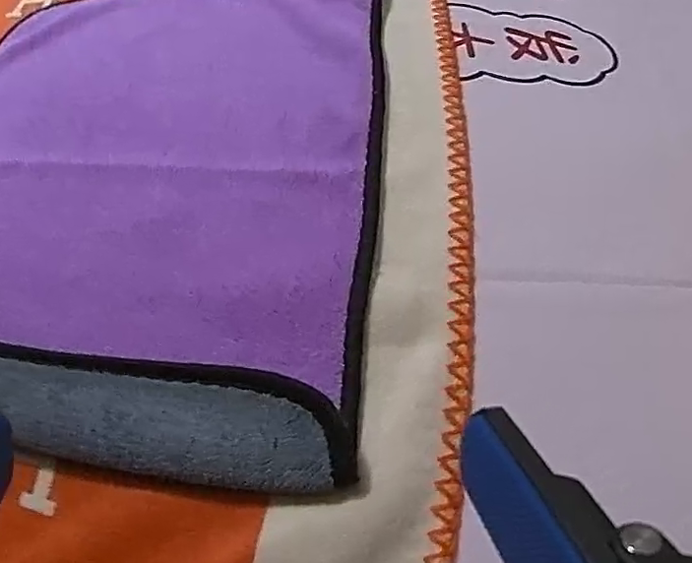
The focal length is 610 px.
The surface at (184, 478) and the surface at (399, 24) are 31.6 cm apart.
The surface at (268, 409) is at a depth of 22.7 cm.
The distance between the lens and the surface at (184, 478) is 21.9 cm.
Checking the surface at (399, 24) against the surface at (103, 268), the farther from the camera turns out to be the surface at (399, 24).
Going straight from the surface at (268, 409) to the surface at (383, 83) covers 20.8 cm.
